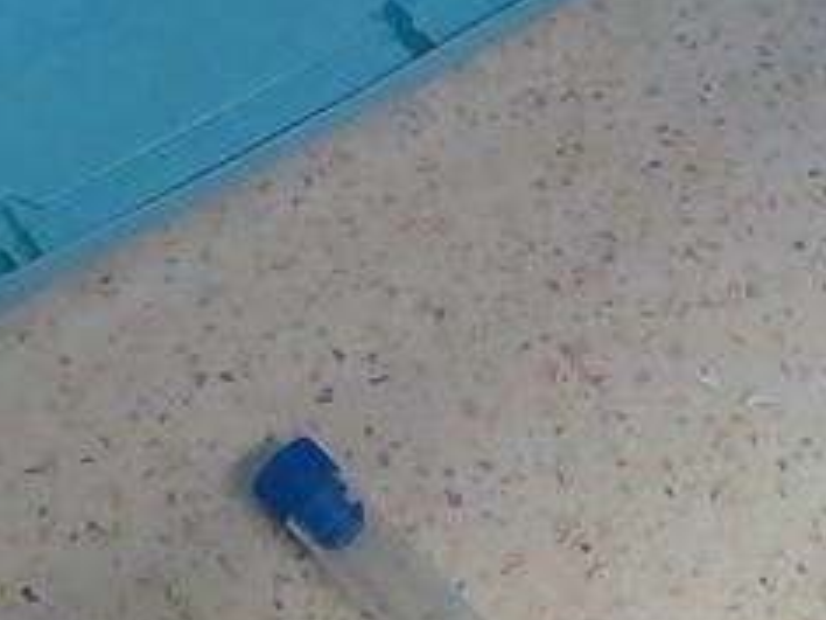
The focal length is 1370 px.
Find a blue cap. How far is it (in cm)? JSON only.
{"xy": [309, 492], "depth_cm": 26.2}
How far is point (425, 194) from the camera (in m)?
0.31
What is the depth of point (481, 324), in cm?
29.4
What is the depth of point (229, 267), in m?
0.30
